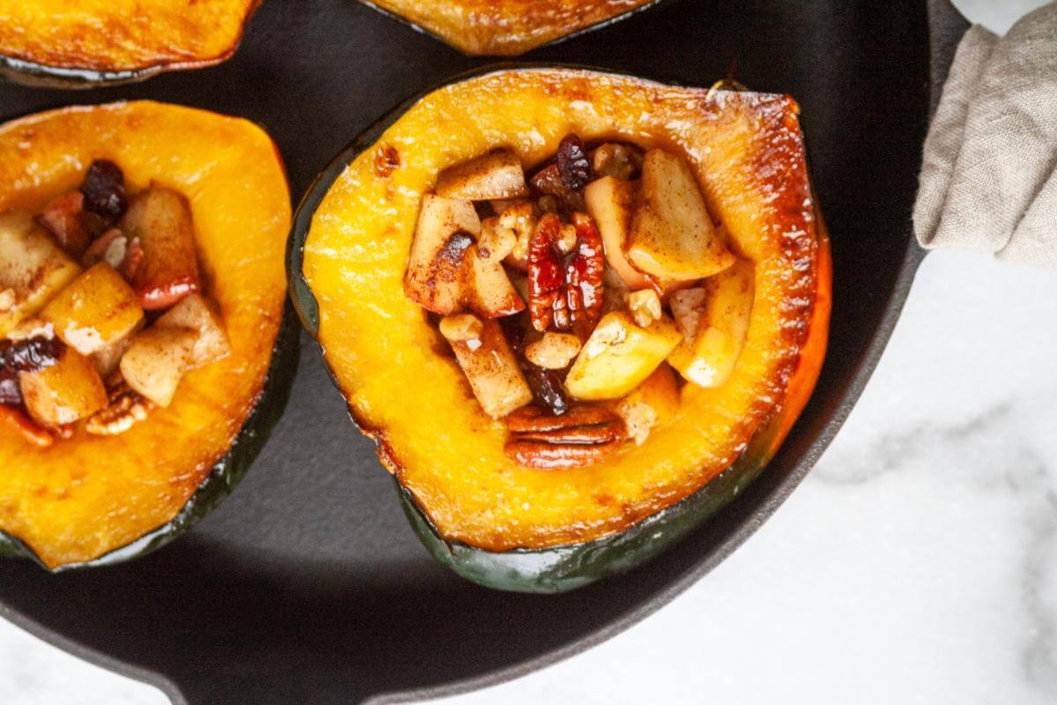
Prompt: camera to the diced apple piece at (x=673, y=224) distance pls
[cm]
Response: 31 cm

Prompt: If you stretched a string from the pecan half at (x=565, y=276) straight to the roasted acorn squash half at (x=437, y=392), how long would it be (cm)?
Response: 4 cm

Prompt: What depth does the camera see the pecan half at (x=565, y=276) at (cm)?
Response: 32 cm

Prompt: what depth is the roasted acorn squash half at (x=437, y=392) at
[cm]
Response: 33 cm

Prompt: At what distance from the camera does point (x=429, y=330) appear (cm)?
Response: 33 cm

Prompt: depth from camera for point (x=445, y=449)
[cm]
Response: 33 cm

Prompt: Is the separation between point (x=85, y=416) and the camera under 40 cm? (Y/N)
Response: Y

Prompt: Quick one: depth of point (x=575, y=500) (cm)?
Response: 33 cm

